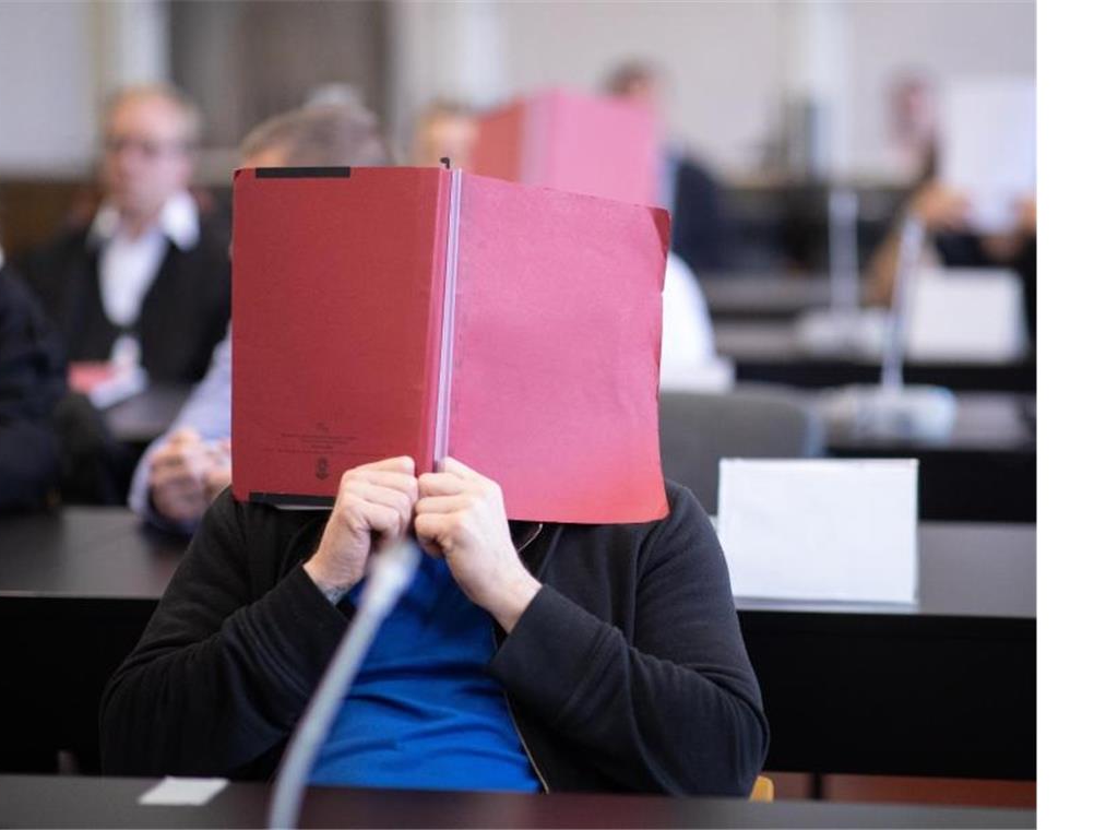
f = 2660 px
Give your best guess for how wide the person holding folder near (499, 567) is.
about 0.58 m
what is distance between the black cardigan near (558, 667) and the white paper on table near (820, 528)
about 0.71 m
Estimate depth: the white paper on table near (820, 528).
about 3.07 m
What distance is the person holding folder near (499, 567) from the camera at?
about 2.42 m
